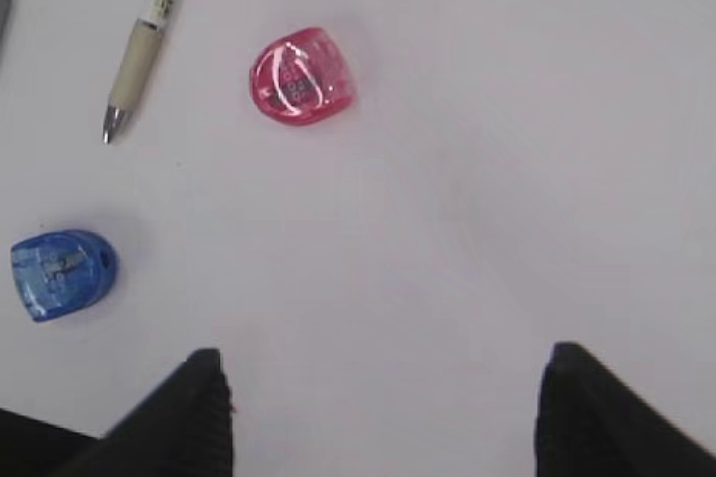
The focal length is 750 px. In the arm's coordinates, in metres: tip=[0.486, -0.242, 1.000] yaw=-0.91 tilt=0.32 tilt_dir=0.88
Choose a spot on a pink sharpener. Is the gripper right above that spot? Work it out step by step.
Pink sharpener: at (302, 77)
Going straight down, the gripper lands at: (405, 213)
Error right in the picture ≈ -0.043 m
Error up in the picture ≈ 0.059 m
Picture right, in the arm's axes = (cos(yaw), sin(yaw)) = (cos(-0.91), sin(-0.91)) = (0.614, -0.790)
Picture up, in the arm's axes = (-sin(yaw), cos(yaw)) = (0.790, 0.614)
Move = error right · picture right + error up · picture up = -0.043 · (0.614, -0.790) + 0.059 · (0.790, 0.614) = (0.020, 0.070) m
Target = tip + move = (0.486, -0.242) + (0.020, 0.070) = (0.506, -0.172) m
Distance to move = √(0.020² + 0.070²) = 0.073 m
Lined up (within 0.02 m)? 0.073 ≥ 0.02, so no
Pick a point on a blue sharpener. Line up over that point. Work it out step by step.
Blue sharpener: at (65, 273)
Going straight down, the gripper lands at: (405, 213)
Error right in the picture ≈ -0.146 m
Error up in the picture ≈ -0.023 m
Picture right, in the arm's axes = (cos(yaw), sin(yaw)) = (cos(-0.91), sin(-0.91)) = (0.614, -0.790)
Picture up, in the arm's axes = (-sin(yaw), cos(yaw)) = (0.790, 0.614)
Move = error right · picture right + error up · picture up = -0.146 · (0.614, -0.790) + (-0.023) · (0.790, 0.614) = (-0.108, 0.101) m
Target = tip + move = (0.486, -0.242) + (-0.108, 0.101) = (0.378, -0.141) m
Distance to move = √((-0.108)² + 0.101²) = 0.148 m
Lined up before the move (within 0.02 m)? 0.148 ≥ 0.02, so no
